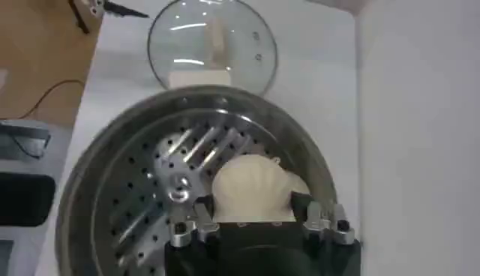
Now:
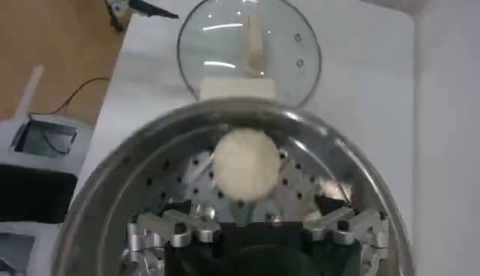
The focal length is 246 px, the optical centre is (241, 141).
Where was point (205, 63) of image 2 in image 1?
[174, 61]
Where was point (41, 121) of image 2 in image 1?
[11, 126]
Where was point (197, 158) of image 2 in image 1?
[171, 138]
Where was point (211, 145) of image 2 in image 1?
[182, 127]
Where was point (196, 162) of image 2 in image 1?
[170, 141]
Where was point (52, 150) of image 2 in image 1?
[25, 154]
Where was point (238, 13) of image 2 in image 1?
[204, 13]
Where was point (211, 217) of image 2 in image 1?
[186, 185]
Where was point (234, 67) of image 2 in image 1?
[202, 64]
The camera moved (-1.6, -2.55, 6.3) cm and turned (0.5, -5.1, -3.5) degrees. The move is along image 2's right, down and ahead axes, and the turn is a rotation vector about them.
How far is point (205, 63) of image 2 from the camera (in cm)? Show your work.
Same point in image 1: (174, 61)
Lens distortion: small
Corrected for the turn = (174, 61) rotated by (-0.5, 5.1, 3.5) degrees = (202, 62)
Parallax in x = 202 - 205 = -3 px, too small to triangulate
Estimated depth: about 47.7 cm
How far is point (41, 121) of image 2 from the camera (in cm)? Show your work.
Same point in image 1: (11, 126)
Lens distortion: small
Corrected for the turn = (11, 126) rotated by (-0.5, 5.1, 3.5) degrees = (50, 117)
Parallax in x = 50 - 41 = 9 px, too small to triangulate
Estimated depth: about 88.1 cm
